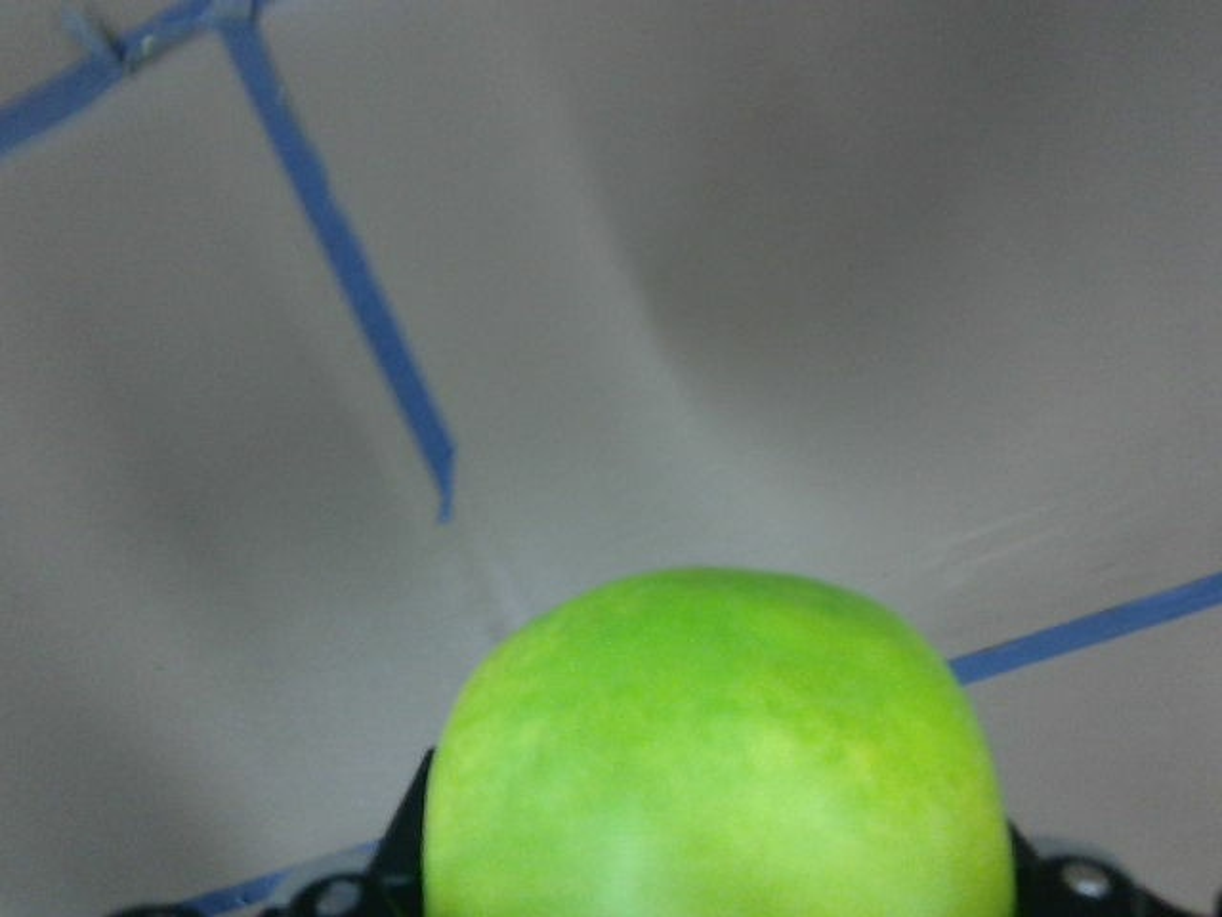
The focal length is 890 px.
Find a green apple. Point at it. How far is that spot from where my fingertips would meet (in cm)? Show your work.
Where the fingertips would meet: at (680, 778), depth ≈ 16.0 cm
Green apple: at (694, 744), depth ≈ 11.0 cm
Forward = object depth - fingertip depth = 11.0 - 16.0 = -5.0 cm
Right of the fingertips ≈ -0.2 cm
Down from the fingertips ≈ -2.2 cm
Straight-line distance = sqrt(forward^2 + right^2 + down^2) = sqrt((-5.0)^2 + (-0.2)^2 + (-2.2)^2) = 5.5 cm
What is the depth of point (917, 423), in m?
0.231
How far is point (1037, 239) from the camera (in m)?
0.214
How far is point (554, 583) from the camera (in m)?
0.254
